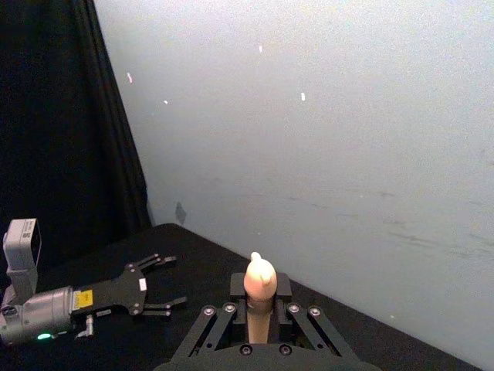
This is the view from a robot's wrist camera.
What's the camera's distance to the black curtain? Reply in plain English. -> About 93 centimetres.
